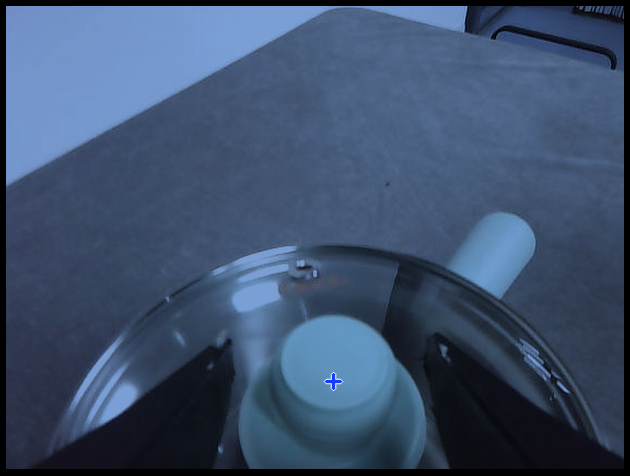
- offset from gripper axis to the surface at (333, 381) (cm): 0.0 to the left, 0.1 down
